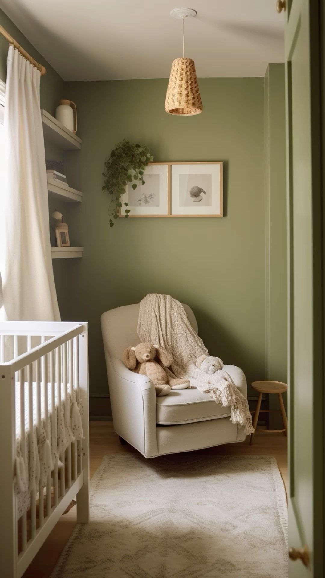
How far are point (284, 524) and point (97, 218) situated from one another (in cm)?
244

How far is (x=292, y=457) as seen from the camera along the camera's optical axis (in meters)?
1.02

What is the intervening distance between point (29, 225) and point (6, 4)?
1141 millimetres

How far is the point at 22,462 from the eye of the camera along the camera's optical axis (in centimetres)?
144

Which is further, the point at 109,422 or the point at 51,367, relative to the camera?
the point at 109,422

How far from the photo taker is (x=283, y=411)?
3.25 m

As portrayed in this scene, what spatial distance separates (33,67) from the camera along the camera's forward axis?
107 inches

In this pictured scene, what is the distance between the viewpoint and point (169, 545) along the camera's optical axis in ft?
6.65

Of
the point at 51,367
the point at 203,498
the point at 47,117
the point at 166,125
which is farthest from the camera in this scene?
the point at 166,125

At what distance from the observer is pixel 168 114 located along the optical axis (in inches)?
142

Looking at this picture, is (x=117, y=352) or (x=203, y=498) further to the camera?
(x=117, y=352)

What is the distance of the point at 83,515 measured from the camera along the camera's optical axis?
7.24ft

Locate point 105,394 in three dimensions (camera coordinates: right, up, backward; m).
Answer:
(-0.45, -0.82, -3.74)

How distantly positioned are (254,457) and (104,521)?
43.7 inches

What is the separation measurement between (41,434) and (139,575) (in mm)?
684

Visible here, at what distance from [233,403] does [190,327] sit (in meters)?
0.75

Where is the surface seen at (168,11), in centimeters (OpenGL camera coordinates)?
(3, 149, -258)

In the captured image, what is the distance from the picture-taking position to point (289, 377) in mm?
1021

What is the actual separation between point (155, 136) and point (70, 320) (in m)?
1.53

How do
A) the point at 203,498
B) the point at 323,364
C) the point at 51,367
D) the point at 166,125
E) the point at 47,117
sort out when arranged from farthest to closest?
the point at 166,125 → the point at 47,117 → the point at 203,498 → the point at 51,367 → the point at 323,364

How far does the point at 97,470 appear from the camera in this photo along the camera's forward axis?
277cm

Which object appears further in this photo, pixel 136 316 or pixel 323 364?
pixel 136 316

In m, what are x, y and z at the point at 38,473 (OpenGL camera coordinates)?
(-0.41, -0.61, -1.60)
